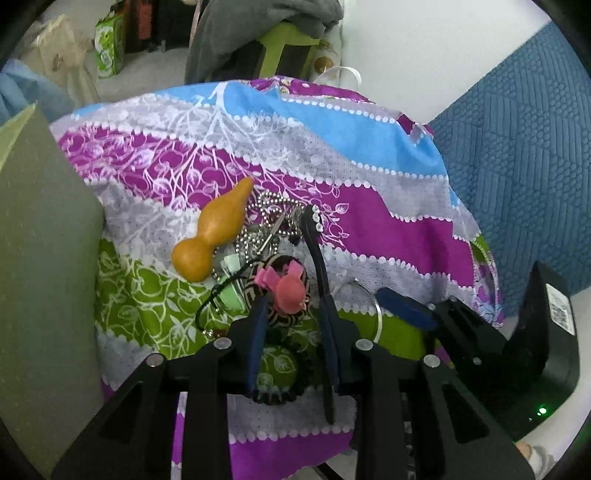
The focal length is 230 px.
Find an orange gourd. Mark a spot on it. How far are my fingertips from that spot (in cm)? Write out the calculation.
Where the fingertips would meet: at (292, 302), depth ≈ 13.1 cm
Orange gourd: at (220, 220), depth ≈ 13.5 cm
Forward = object depth − fingertip depth = 13.5 − 13.1 = 0.4 cm
Right of the fingertips ≈ -4.5 cm
Down from the fingertips ≈ -4.9 cm
Straight-line distance = √(forward² + right² + down²) = √(0.4² + (-4.5)² + (-4.9)²) = 6.7 cm
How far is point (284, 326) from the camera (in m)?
0.14
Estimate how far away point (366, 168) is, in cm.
23.2
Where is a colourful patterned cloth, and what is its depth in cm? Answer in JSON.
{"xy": [154, 156], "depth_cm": 15.1}
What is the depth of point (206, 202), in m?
0.15
